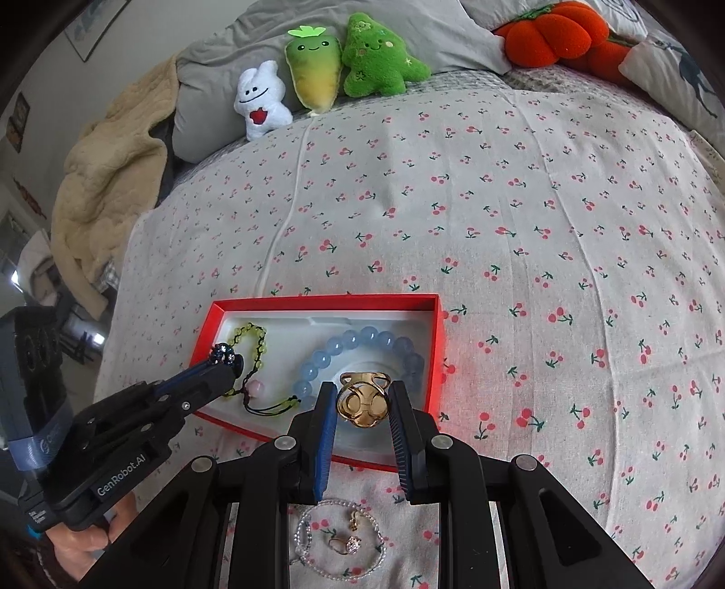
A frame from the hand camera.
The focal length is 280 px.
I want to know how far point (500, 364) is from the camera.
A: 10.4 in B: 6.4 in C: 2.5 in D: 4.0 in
B
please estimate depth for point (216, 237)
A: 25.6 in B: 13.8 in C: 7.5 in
B
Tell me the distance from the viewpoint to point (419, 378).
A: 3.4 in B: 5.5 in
B
